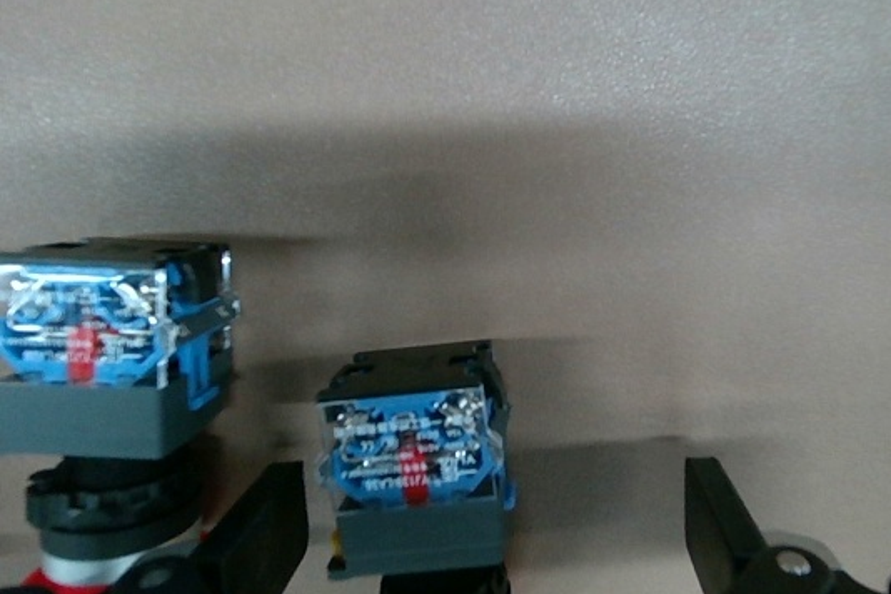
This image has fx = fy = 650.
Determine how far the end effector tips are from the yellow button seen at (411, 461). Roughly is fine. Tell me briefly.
Around 4 centimetres, I'd say.
